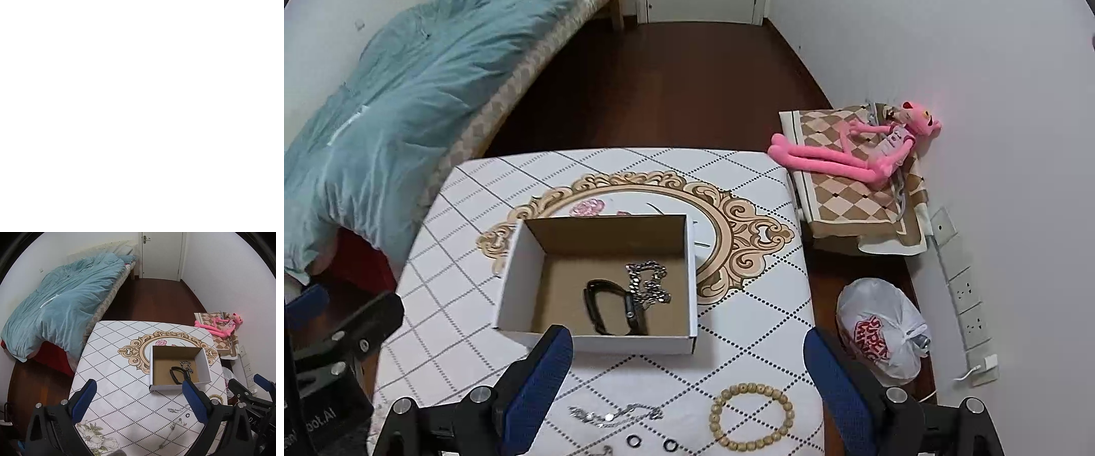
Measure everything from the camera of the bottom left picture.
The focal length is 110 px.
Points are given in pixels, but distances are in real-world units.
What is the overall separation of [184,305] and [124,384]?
1.47m

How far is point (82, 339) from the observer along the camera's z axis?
41.5cm

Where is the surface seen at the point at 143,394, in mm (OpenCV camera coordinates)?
(13, 139, 301)

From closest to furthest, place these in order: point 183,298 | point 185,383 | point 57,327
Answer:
point 185,383 < point 57,327 < point 183,298

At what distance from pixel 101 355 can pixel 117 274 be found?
0.77 m

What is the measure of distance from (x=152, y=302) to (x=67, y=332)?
129.7cm

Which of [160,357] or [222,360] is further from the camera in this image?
[222,360]

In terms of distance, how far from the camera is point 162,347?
320 millimetres

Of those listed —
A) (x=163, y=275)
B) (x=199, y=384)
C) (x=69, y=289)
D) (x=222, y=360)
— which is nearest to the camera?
(x=199, y=384)

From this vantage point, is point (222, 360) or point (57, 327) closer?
point (57, 327)

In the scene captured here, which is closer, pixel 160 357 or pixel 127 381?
pixel 127 381

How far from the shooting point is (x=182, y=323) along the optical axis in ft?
3.76

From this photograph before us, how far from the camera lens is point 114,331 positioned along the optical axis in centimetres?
44.7

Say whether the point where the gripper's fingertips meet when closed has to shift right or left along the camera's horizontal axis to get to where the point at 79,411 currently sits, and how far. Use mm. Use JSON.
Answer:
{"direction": "left", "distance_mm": 49}

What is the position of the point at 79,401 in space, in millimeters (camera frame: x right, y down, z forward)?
(-49, 44, 70)

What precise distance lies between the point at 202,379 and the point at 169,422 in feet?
0.56

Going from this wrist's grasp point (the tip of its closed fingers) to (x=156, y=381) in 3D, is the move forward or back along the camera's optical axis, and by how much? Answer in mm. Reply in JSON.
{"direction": "forward", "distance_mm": 193}

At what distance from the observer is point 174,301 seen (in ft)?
4.63

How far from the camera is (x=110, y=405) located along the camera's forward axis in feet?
0.92

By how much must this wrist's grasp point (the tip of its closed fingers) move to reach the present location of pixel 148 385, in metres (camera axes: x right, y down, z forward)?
(0.030, 0.080, 0.187)

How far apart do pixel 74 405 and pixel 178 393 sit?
12.19 inches

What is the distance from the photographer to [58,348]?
38.0 centimetres

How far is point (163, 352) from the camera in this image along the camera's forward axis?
34.1cm

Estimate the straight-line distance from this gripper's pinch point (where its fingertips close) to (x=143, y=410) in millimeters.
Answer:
204

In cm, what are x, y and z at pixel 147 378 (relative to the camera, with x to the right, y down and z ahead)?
(2.8, 9.6, 33.0)

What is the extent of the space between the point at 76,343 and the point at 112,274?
0.67 m

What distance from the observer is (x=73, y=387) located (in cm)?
30.3
